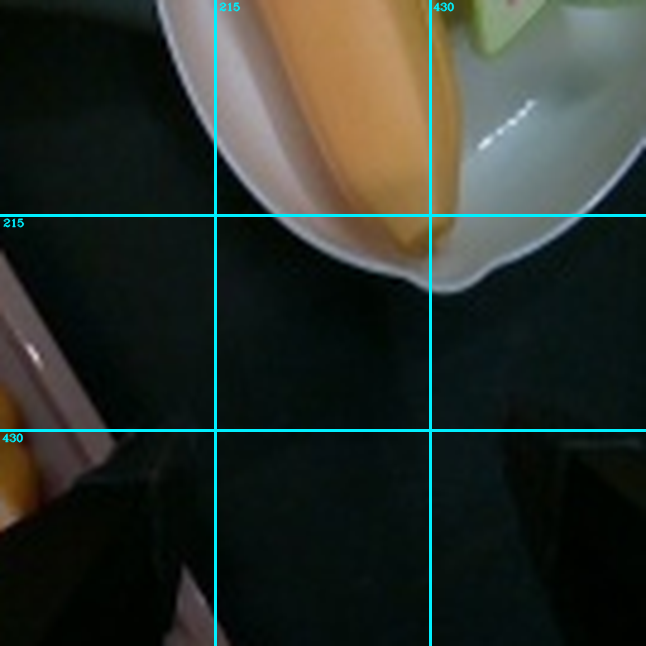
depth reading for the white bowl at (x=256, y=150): 6 in
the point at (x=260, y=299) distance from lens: 7 in
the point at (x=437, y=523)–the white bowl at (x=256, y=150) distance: 4 in
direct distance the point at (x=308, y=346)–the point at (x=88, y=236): 2 in
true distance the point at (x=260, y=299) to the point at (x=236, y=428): 1 in
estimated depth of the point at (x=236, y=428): 7 in
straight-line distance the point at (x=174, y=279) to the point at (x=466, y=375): 3 in
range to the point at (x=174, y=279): 7 in
